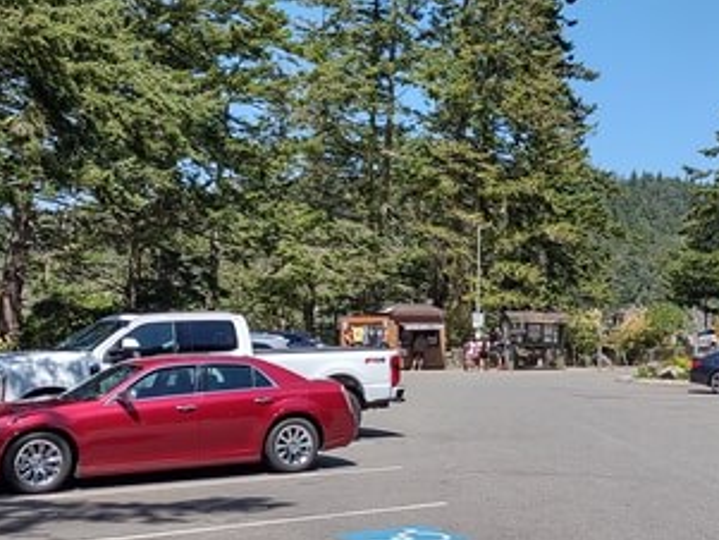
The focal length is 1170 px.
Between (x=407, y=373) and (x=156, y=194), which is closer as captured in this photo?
(x=156, y=194)

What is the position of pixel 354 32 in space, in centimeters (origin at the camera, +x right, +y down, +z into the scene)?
(-24, -1250, 6133)

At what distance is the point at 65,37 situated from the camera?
16.9 meters

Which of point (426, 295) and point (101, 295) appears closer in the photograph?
point (101, 295)

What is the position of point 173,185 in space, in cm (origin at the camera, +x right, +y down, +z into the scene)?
(-454, -209, 2905)

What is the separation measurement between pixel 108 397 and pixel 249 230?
23168mm

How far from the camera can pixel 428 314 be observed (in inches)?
2095

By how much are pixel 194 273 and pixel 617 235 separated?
41476 mm

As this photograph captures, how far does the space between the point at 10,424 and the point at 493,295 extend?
50252 millimetres

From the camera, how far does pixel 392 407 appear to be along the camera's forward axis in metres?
27.4

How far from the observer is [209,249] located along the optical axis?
36.7m

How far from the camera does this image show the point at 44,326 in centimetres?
2991

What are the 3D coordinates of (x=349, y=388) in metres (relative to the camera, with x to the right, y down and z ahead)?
(-0.14, 1.94, 19.53)

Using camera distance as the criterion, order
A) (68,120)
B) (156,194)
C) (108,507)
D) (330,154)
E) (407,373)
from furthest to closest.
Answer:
(330,154), (407,373), (156,194), (68,120), (108,507)

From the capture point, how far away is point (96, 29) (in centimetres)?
1801

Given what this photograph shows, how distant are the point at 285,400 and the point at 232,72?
22.5 meters

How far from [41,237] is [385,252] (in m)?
29.5

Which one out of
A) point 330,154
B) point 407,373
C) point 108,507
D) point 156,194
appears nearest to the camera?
point 108,507

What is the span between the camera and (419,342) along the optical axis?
5378cm

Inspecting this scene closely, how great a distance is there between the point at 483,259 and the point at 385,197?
21.3ft

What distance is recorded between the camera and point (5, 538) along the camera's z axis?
10.8m

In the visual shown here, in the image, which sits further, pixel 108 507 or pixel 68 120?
pixel 68 120

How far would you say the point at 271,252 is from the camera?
40.3 m
